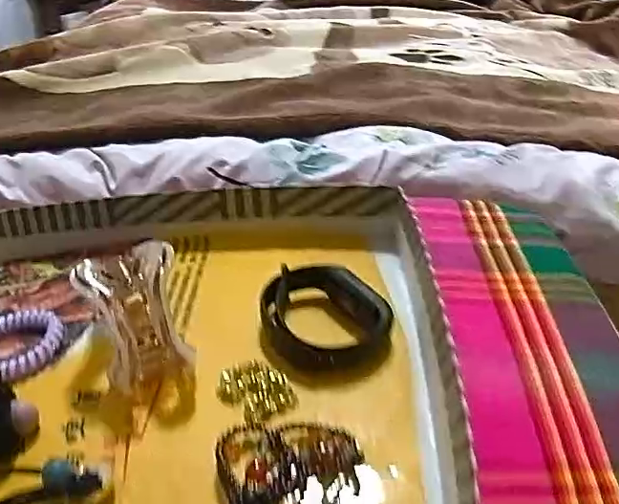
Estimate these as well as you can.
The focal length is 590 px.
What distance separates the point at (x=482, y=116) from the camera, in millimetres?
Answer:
784
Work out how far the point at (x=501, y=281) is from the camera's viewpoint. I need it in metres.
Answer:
0.323
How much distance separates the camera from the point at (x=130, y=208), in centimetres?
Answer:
35.5
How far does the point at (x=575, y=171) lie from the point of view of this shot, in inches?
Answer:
24.4
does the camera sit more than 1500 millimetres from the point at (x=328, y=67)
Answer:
no
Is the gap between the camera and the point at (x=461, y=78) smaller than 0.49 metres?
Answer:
no
